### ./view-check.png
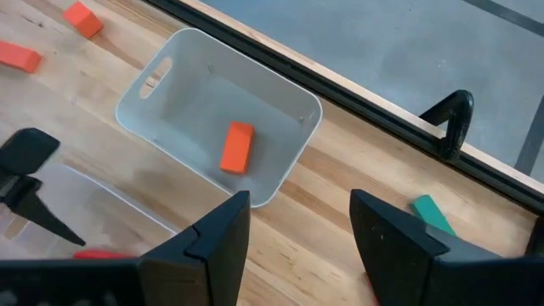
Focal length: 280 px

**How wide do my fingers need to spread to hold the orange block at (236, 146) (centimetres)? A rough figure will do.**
3

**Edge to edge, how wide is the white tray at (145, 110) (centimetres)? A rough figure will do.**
21

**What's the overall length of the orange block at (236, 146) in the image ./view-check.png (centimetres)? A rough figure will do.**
6

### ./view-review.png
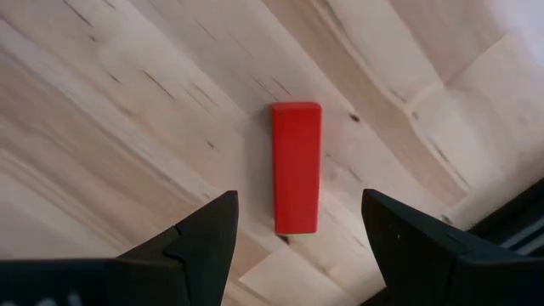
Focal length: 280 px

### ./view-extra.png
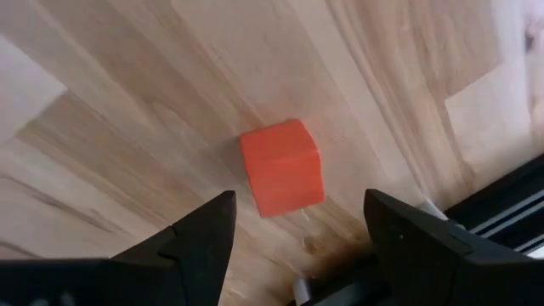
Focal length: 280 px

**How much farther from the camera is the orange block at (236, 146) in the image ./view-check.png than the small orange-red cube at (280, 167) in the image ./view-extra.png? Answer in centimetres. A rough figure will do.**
22

